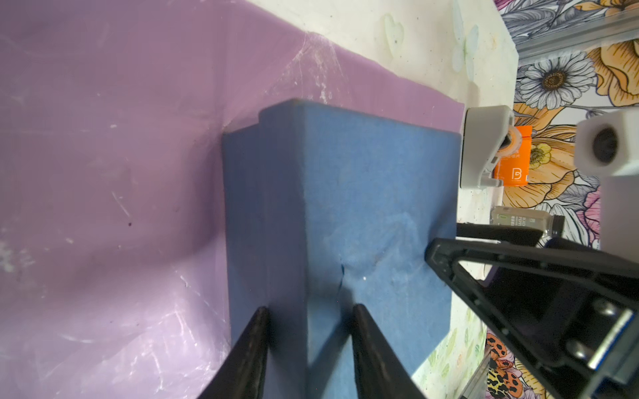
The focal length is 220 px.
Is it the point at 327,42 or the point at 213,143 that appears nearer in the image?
the point at 213,143

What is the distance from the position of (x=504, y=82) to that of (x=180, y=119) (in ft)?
2.038

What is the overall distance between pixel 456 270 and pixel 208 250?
0.460ft

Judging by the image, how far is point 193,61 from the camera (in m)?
0.112

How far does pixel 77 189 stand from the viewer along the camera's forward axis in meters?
0.091

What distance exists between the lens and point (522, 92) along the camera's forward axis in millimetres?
580

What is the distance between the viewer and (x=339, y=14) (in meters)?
0.170

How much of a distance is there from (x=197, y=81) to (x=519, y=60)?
79.7cm

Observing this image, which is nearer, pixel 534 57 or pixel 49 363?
pixel 49 363

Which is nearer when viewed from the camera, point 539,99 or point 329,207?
point 329,207

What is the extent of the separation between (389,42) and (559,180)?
1.994 feet

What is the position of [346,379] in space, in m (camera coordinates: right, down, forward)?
(0.013, 0.067, 0.086)

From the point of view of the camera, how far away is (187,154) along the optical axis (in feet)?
0.376

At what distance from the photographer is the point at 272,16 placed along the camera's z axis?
5.36 inches

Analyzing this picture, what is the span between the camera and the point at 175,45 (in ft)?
0.351

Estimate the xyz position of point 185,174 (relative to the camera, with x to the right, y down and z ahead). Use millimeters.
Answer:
(-64, -8, 115)

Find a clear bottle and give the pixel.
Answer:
[519, 220]

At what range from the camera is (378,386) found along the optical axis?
61 mm
